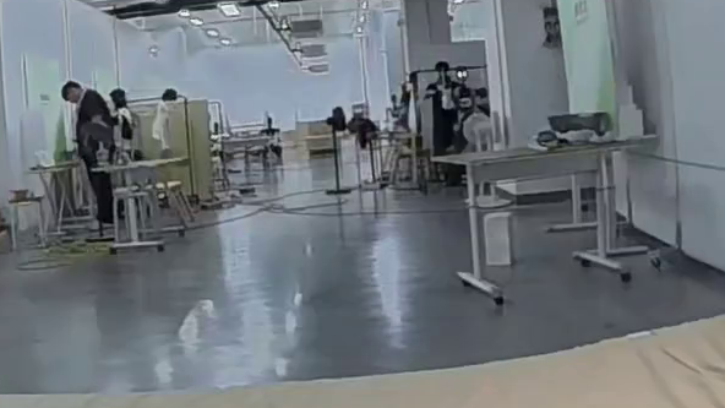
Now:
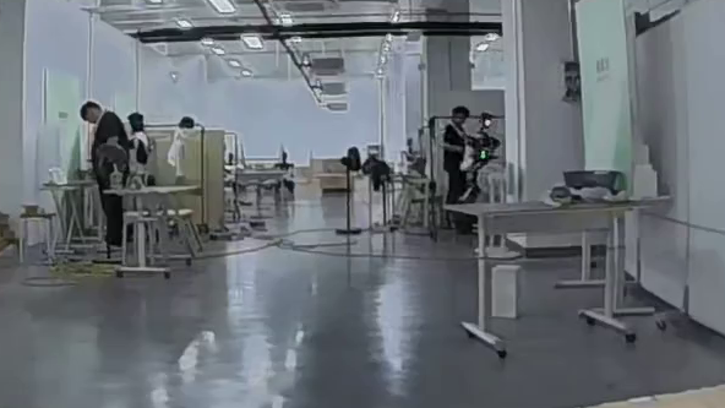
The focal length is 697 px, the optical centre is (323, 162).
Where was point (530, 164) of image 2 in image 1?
[515, 112]
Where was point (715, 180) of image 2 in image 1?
[700, 116]
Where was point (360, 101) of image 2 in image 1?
[341, 61]
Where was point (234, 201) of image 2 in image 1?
[222, 170]
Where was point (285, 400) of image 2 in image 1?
[288, 361]
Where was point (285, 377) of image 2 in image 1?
[286, 339]
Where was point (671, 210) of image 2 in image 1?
[658, 148]
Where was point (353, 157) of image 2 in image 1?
[338, 117]
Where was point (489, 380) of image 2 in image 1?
[488, 327]
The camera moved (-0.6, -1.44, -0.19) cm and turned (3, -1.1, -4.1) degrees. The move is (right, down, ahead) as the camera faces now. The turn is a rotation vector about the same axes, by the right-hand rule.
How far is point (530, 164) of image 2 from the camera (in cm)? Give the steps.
Match in image 1: (515, 112)
Lens distortion: small
Without the rotation = (515, 112) rotated by (-3, 1.1, 4.1) degrees = (531, 163)
Disparity in x = 531 − 530 = 1 px, too small to triangulate
Depth ≈ 607.6 cm
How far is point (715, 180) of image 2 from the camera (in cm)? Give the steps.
Match in image 1: (700, 116)
Lens distortion: too large to triangulate
Depth ≈ 328.9 cm
